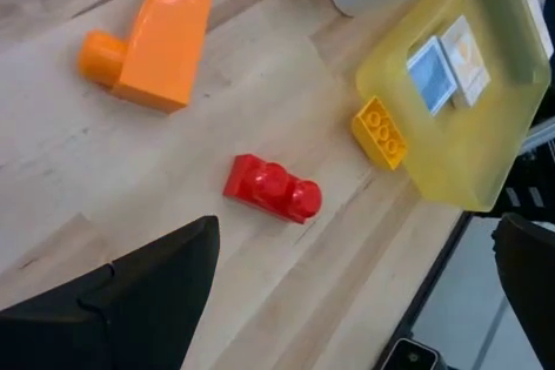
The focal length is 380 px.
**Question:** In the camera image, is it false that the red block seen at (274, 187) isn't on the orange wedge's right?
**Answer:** yes

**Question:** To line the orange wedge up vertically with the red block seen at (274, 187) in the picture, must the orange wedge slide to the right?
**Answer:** yes

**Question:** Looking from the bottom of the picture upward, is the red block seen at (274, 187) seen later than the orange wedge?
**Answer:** no

